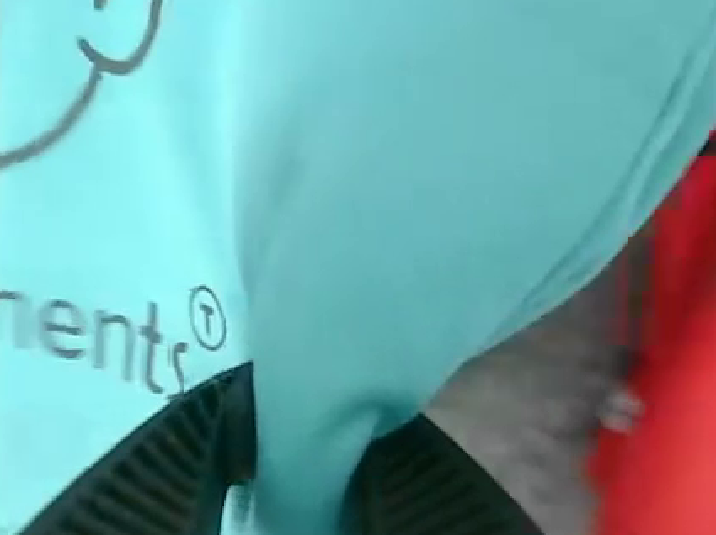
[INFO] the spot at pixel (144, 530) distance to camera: 9.0 centimetres
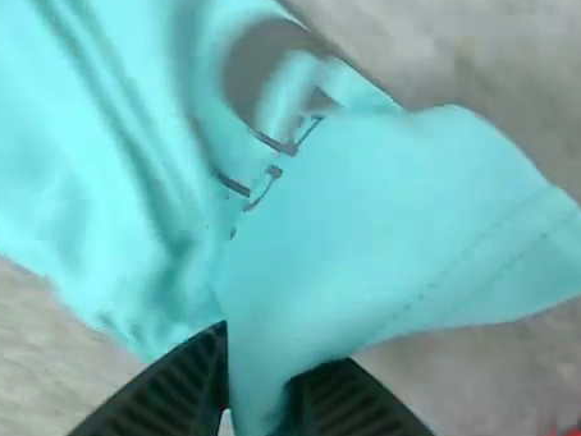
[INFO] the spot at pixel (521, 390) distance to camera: 25.5 centimetres
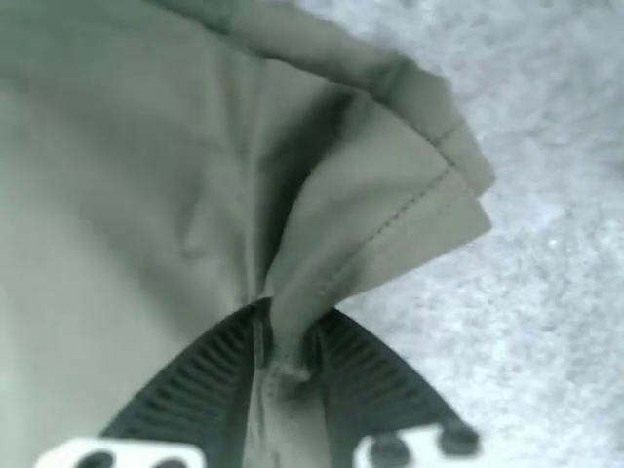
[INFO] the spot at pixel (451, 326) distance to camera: 14.5 centimetres
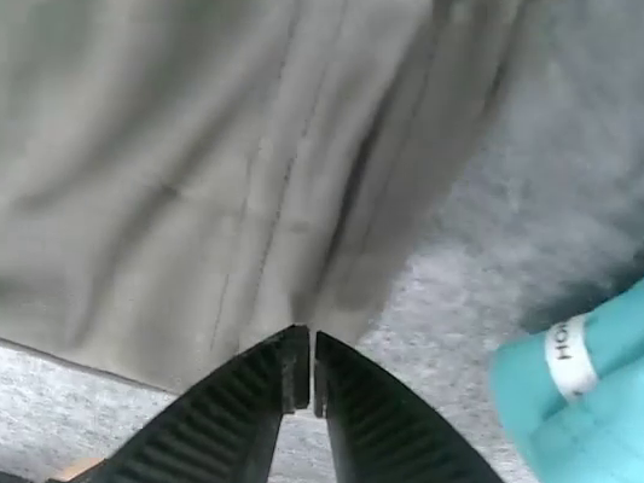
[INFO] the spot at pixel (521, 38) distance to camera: 10.7 centimetres
